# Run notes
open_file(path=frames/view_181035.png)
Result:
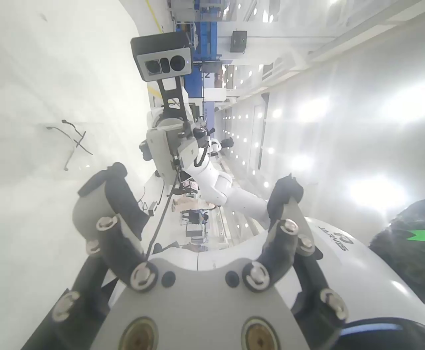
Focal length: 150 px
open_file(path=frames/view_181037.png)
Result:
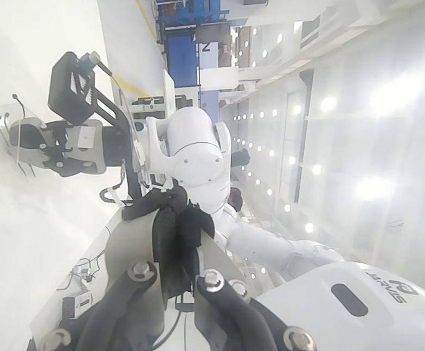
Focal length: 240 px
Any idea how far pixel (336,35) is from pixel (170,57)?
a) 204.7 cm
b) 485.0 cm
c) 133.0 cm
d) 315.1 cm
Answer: d
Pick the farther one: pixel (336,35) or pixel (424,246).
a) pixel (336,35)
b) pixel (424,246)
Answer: a
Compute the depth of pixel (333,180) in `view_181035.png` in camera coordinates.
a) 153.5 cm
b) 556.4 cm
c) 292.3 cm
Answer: c
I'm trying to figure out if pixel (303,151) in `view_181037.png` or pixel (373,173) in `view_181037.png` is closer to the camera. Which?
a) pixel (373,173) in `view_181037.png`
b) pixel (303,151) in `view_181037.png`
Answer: a
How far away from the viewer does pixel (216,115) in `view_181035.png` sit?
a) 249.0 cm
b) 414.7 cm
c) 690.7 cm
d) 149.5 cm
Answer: c
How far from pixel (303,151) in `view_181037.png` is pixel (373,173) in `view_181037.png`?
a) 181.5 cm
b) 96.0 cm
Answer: a
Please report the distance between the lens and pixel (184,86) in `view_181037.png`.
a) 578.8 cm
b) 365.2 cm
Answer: a
